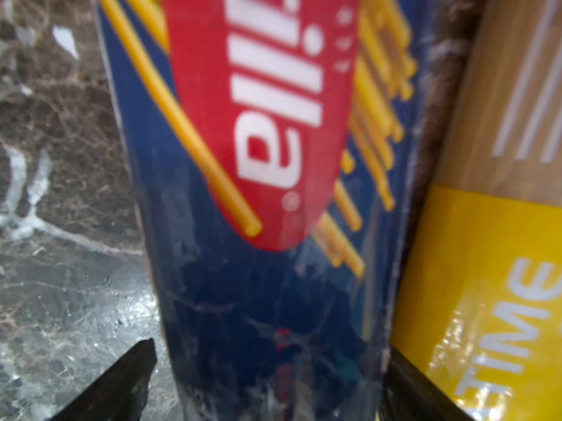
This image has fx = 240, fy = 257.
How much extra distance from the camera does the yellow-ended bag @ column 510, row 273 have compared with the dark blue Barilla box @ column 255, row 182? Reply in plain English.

The yellow-ended bag @ column 510, row 273 is farther by 3.7 centimetres.

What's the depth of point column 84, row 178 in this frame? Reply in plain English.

It's about 7.9 centimetres away.

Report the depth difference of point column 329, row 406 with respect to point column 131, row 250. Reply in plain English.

That's about -2.4 centimetres.

